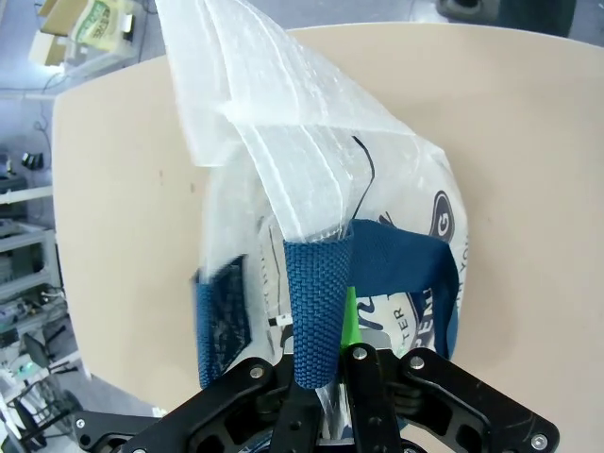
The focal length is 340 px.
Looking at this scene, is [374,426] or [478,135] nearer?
[374,426]

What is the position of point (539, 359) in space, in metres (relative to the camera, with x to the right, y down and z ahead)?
(0.273, 0.137, 0.303)

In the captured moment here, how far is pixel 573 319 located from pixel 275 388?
1.208 feet

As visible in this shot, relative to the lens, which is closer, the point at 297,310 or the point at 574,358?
the point at 297,310

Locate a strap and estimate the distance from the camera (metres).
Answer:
(316, 303), 0.094 metres

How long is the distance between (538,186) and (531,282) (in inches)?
3.99

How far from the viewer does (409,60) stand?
33.1 centimetres

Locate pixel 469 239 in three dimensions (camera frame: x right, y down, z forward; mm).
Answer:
(180, 2, 328)

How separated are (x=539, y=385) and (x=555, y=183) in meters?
0.229

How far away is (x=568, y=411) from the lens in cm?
28.4

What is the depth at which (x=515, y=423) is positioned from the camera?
6.8 cm

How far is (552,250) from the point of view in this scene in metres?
0.292

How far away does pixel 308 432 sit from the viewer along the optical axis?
74 millimetres

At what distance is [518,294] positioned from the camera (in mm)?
311

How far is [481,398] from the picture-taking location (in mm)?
80

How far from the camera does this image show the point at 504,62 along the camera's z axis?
0.288 m

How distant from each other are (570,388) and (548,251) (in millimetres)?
175
